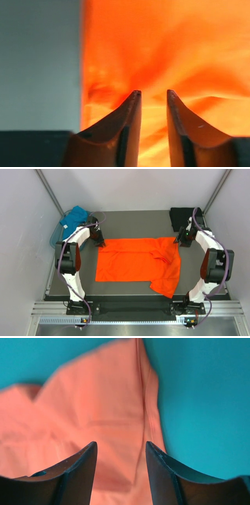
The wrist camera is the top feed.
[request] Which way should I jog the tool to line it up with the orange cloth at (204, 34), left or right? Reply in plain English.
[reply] The answer is right.
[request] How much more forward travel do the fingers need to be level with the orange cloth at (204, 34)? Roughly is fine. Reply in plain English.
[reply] The orange cloth at (204, 34): 2 inches.
